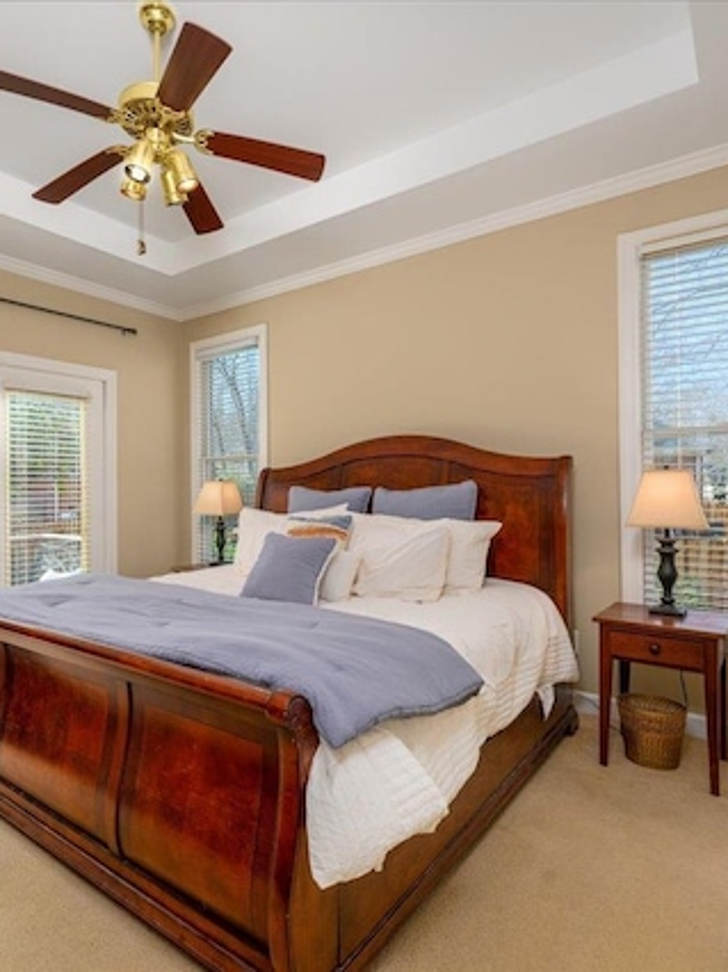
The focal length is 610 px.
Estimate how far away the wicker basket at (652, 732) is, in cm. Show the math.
Opposite edges: (651, 695), (651, 769)
Real span ≈ 31.1 cm
Apparent span = 769 − 695 = 74 px
Distance = focal length × real span ÷ apparent span = 610 × 31.1 ÷ 74 = 256.4 cm
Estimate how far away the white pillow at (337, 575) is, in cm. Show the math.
Opposite edges: (346, 549), (332, 602)
Real span ≈ 25.4 cm
Apparent span = √((346 − 332)² + (602 − 549)²) = 55 px
Distance = focal length × real span ÷ apparent span = 610 × 25.4 ÷ 55 = 281.7 cm
